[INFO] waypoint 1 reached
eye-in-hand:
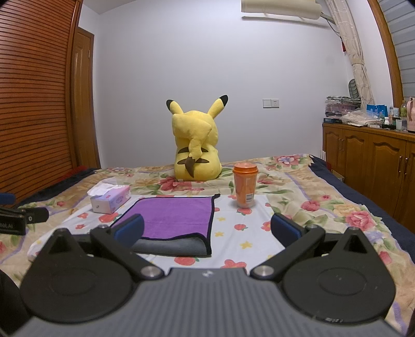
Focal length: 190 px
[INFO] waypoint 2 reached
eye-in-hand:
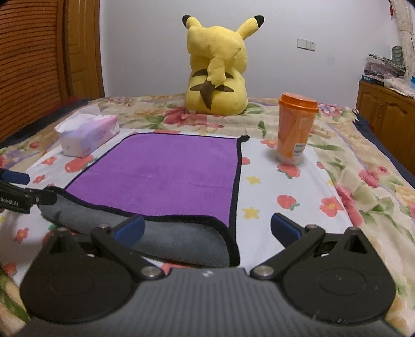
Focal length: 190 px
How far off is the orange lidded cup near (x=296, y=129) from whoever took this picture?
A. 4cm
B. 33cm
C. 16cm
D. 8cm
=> B
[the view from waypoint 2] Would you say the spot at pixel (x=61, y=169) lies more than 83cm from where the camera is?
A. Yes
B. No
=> B
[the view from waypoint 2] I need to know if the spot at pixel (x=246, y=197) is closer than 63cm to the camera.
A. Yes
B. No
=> A
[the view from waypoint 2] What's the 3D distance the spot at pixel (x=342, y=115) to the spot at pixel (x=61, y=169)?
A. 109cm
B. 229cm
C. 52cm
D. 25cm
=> A
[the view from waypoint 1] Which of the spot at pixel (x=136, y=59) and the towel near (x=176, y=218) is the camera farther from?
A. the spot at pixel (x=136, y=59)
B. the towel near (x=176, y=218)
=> A
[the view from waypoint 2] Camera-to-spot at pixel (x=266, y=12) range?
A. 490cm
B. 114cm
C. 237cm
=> B
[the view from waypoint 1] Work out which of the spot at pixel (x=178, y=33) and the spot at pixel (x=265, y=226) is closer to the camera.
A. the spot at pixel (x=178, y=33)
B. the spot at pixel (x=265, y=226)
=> B
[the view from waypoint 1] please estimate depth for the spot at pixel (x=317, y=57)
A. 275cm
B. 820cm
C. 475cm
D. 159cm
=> D
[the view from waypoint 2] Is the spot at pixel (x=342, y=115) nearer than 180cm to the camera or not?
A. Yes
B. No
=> A
